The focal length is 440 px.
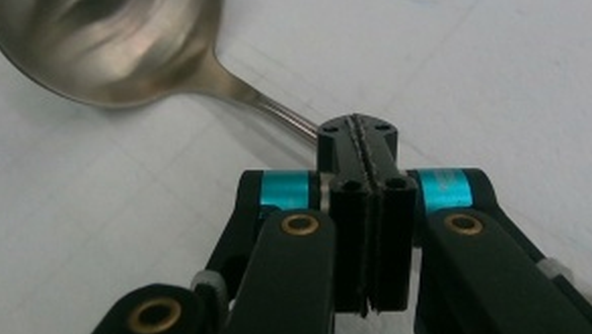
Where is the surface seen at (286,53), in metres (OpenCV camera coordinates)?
(-0.003, -0.040, 0.152)

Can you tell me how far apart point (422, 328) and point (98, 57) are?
0.122m

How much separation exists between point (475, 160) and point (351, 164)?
2.55 inches

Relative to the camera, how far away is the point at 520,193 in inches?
4.89

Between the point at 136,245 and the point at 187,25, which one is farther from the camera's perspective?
the point at 187,25

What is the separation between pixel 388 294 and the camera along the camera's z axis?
7.8cm

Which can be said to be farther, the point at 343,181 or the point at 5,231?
the point at 5,231

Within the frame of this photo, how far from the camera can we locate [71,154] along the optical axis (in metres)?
0.138

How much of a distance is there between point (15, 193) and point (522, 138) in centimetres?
15.3

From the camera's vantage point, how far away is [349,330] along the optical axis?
111 millimetres

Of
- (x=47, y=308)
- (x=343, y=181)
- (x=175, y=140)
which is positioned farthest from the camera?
(x=175, y=140)

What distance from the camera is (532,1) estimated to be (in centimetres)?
15.7

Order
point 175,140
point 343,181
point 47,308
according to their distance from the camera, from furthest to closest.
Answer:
point 175,140 > point 47,308 > point 343,181

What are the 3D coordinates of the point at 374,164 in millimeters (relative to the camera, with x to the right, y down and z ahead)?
(14, 0, 79)

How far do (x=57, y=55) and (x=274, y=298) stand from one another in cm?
11.6

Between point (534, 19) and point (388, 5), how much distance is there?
53 mm

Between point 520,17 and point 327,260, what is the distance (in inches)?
5.46

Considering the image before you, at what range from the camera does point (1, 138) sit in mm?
142

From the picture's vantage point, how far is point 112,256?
0.402 ft

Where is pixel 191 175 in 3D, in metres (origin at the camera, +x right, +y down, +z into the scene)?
(-0.031, 0.002, 0.132)

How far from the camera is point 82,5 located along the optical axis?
0.407ft

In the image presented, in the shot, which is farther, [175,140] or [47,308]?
[175,140]

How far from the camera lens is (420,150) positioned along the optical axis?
13.2 centimetres
